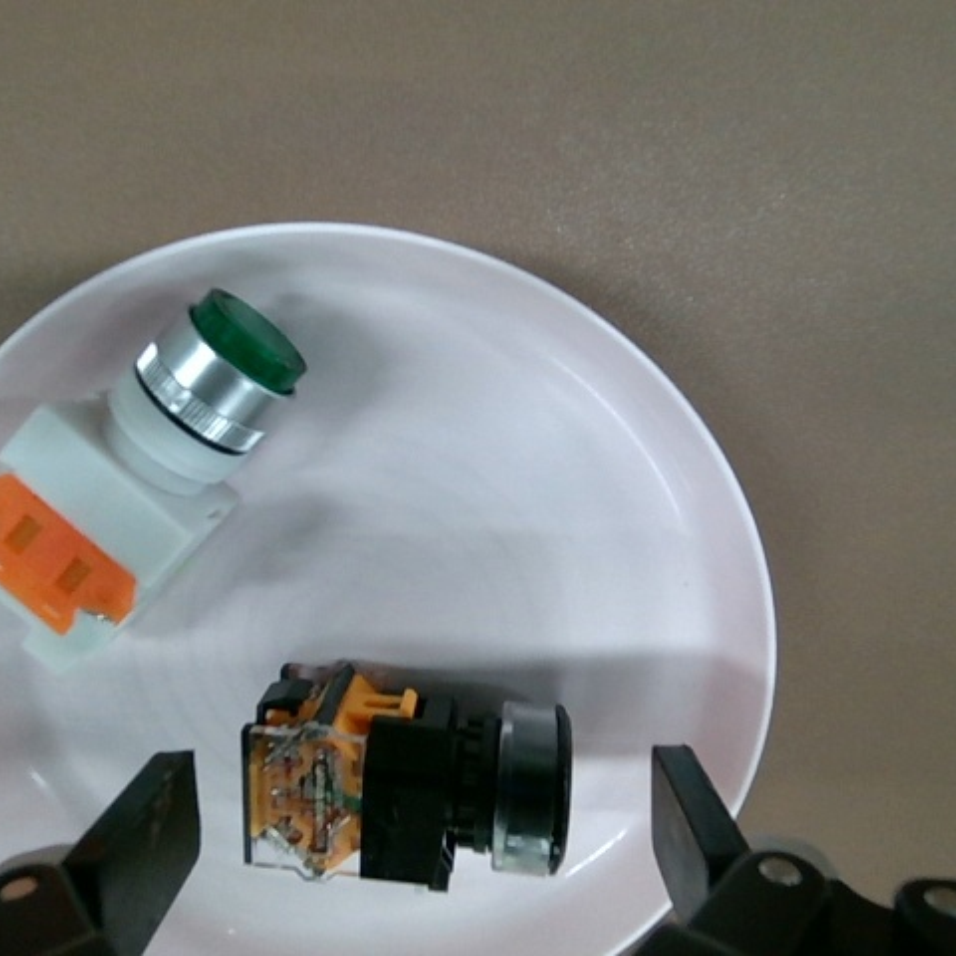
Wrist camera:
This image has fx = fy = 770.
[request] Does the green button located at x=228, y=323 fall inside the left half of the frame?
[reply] yes
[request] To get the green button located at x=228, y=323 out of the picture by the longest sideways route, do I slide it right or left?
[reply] right
